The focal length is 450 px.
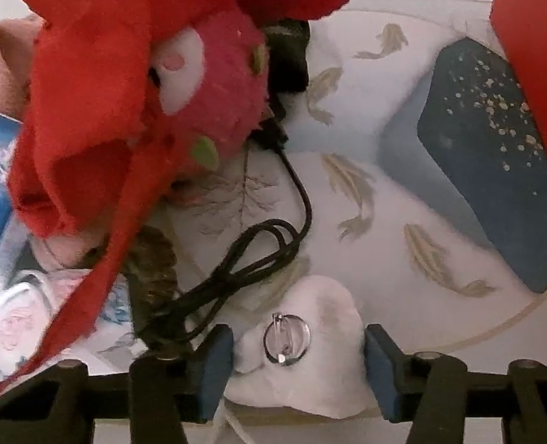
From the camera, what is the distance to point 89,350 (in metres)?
0.17

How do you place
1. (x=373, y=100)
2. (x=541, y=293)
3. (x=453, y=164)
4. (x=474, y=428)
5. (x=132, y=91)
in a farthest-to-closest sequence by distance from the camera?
(x=373, y=100) → (x=453, y=164) → (x=541, y=293) → (x=474, y=428) → (x=132, y=91)

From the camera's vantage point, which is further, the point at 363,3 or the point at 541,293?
the point at 363,3

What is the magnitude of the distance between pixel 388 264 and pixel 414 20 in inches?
7.71

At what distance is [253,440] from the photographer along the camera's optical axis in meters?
0.16

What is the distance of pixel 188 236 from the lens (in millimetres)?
210

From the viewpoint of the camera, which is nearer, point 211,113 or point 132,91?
point 132,91

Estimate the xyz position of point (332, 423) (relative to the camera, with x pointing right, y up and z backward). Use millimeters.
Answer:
(23, -79, -162)

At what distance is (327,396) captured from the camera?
0.419 feet

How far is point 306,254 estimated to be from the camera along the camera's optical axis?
201mm

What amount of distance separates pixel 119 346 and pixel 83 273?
0.04 metres

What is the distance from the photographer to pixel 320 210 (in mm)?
212

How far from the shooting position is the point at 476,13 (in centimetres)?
29.2

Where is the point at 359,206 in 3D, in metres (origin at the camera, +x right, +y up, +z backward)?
(0.041, 0.008, -0.211)

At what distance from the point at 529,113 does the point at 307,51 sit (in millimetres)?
146

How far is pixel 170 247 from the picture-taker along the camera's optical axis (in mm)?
186

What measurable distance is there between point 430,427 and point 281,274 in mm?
131
